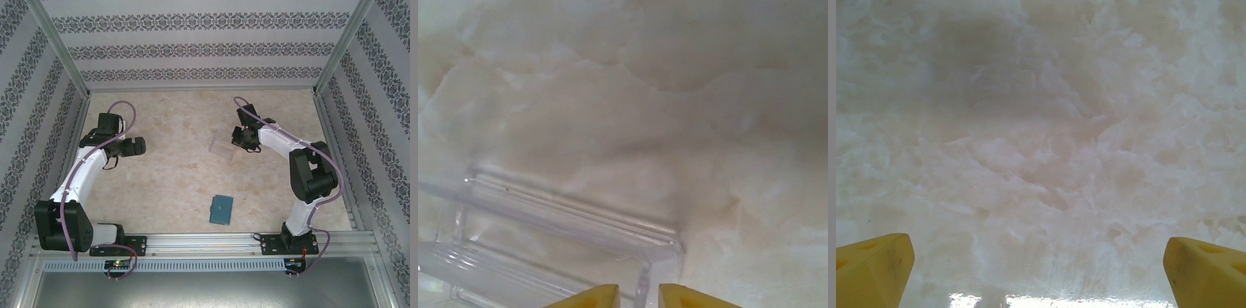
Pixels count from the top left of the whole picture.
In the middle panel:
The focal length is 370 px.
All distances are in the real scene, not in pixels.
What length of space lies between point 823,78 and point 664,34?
5.8 cm

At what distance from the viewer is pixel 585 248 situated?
0.518 feet

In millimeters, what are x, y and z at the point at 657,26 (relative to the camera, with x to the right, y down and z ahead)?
(13, -47, 138)

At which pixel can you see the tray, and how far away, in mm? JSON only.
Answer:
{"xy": [525, 241], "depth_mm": 168}

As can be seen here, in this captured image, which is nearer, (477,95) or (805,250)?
(805,250)

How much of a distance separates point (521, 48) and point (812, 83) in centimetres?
11.4

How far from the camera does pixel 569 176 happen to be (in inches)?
6.16

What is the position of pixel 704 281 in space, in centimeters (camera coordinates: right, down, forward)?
(3.2, 5.0, 14.2)

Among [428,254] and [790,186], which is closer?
[790,186]

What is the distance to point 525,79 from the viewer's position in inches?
6.25

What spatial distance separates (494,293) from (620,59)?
0.121m

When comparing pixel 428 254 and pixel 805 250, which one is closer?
pixel 805 250

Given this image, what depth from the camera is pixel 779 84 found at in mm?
126

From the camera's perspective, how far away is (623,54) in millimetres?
143

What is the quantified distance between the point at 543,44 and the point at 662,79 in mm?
53

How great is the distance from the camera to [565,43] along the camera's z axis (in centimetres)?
15.1

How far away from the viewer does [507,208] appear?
16.9 cm

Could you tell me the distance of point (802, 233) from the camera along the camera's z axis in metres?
0.128
